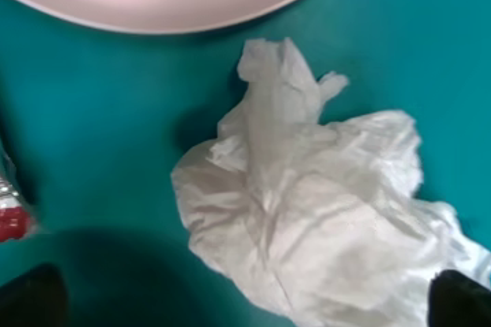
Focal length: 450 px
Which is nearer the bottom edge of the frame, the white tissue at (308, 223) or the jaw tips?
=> the jaw tips
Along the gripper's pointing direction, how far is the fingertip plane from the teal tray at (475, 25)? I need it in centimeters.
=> 9.8
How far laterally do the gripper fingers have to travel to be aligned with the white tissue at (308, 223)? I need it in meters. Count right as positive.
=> 0.019
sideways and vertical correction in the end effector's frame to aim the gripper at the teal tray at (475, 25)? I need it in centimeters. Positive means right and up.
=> [8.6, 3.5]
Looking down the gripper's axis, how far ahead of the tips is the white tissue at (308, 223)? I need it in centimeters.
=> 3.9
